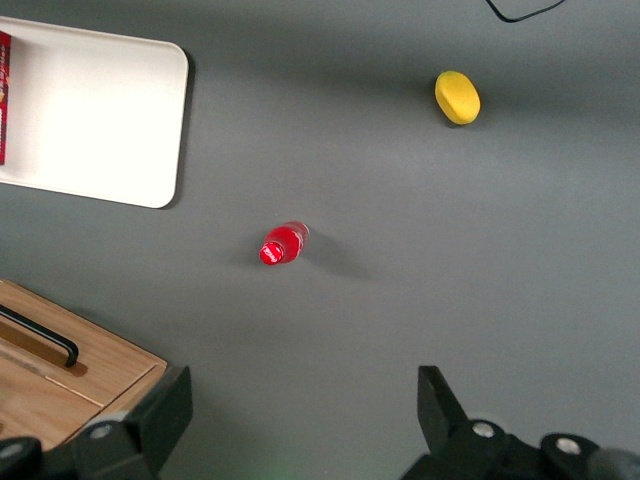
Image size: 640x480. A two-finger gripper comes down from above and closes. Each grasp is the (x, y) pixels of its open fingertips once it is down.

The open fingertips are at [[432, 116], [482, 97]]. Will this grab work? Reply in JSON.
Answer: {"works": true}

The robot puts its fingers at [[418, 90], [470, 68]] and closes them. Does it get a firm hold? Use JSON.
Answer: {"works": true}

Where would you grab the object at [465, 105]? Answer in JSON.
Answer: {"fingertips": [[450, 69], [471, 125]]}

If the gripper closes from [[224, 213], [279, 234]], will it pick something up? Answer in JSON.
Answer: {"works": false, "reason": "slips"}

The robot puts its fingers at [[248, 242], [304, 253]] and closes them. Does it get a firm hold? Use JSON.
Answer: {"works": true}

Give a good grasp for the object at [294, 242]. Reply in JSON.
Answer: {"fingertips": [[267, 233], [290, 266]]}

